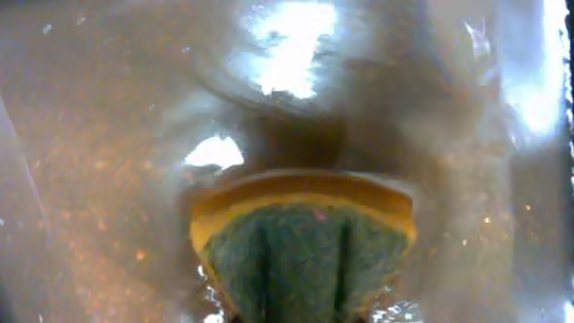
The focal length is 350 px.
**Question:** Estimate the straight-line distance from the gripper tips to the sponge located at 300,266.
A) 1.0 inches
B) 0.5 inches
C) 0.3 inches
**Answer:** A

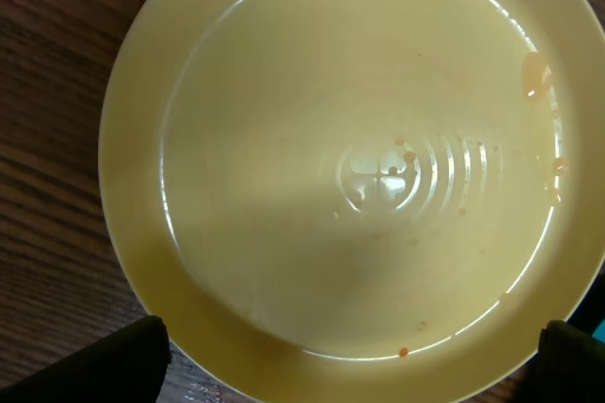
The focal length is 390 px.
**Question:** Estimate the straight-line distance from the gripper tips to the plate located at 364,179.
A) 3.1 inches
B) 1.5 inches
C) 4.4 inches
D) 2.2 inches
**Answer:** A

